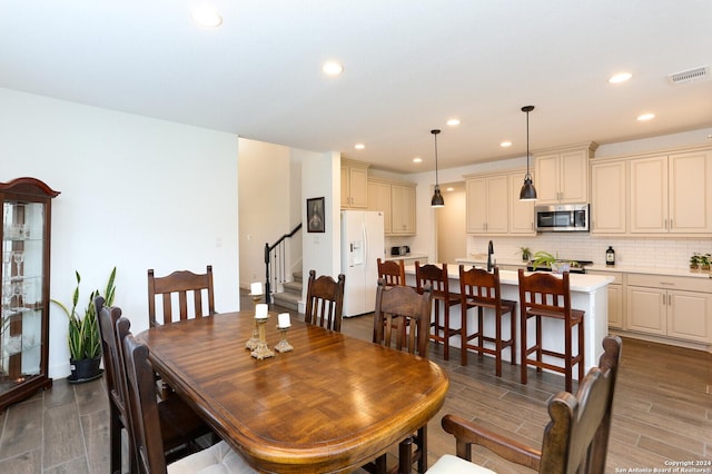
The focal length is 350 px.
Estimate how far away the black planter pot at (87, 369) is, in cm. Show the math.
Opposite edges: (67, 376), (102, 371)
True size ~ 31.5 cm
Apparent size = sqrt((102 - 67)**2 + (376 - 371)**2) = 35 px
Depth = focal length * true size / apparent size = 350 * 31.5 / 35 = 315.0 cm
